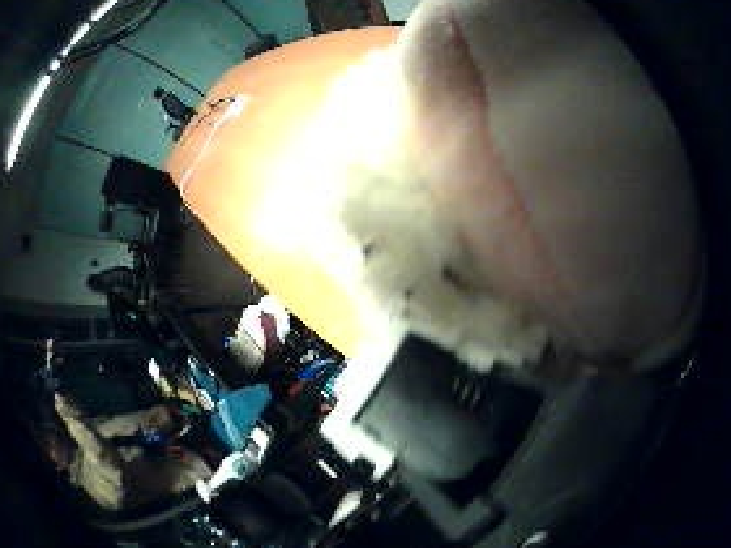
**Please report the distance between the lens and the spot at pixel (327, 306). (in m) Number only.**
0.520

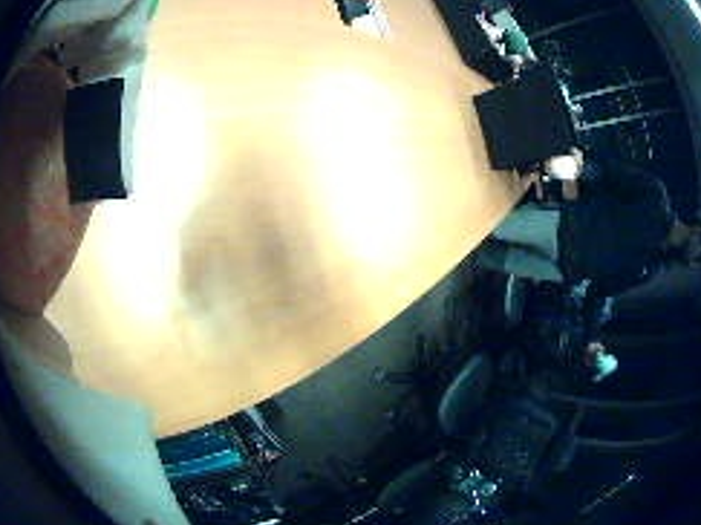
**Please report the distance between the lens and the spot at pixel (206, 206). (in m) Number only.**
0.238

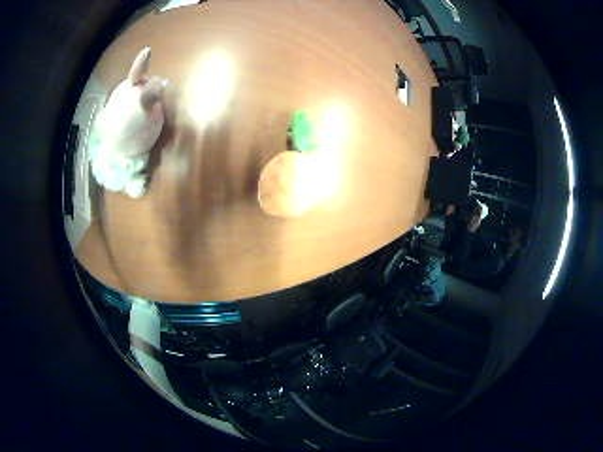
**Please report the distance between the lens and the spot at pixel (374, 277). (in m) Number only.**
2.026

